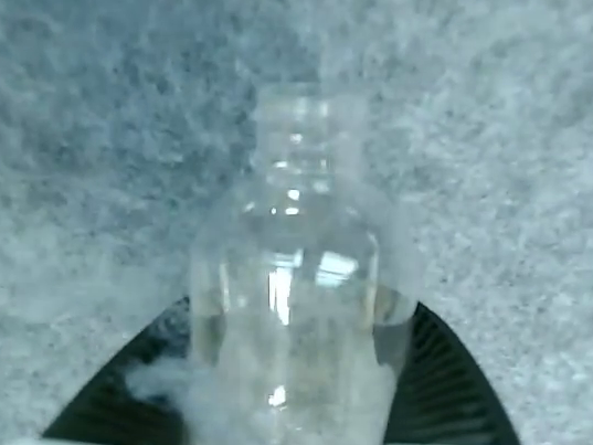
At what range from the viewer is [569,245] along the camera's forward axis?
0.115 meters

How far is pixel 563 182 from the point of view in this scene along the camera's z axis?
0.108 m

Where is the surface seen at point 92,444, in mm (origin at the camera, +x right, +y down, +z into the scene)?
(-32, 34, 78)

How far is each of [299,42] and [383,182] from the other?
3.4cm

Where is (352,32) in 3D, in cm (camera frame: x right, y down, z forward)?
(1.1, -3.7, 9.6)

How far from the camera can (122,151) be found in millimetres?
109

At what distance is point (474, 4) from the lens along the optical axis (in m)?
0.093

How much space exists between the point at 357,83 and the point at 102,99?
0.175 ft

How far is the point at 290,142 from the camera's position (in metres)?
0.101

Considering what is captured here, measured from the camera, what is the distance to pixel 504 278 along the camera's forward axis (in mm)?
120

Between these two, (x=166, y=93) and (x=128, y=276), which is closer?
(x=166, y=93)

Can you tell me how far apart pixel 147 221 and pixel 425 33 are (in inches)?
2.88

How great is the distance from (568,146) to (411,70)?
3.7 centimetres

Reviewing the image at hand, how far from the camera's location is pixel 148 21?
0.097 meters

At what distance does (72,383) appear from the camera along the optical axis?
14.2 centimetres

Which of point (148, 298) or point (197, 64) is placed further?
point (148, 298)

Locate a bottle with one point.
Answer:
[298,231]

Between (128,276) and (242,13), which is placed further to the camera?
(128,276)
